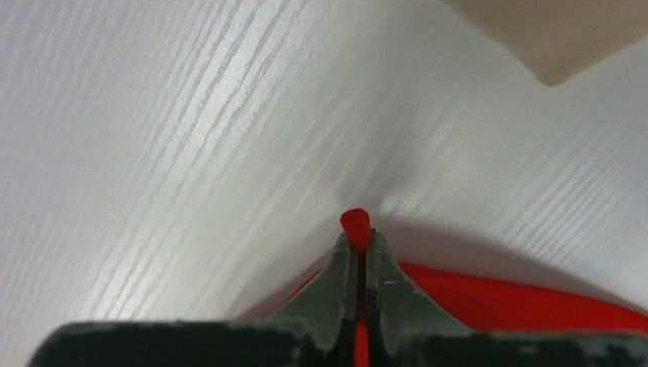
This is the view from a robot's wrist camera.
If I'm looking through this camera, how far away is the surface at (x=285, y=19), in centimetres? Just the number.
13.3
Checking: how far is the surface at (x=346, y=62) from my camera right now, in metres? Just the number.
0.137
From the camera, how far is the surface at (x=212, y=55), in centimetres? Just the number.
14.0
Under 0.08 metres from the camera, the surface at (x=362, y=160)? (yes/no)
no
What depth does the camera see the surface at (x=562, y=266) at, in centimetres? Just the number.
16.3
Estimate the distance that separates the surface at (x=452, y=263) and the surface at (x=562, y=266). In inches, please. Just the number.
1.7
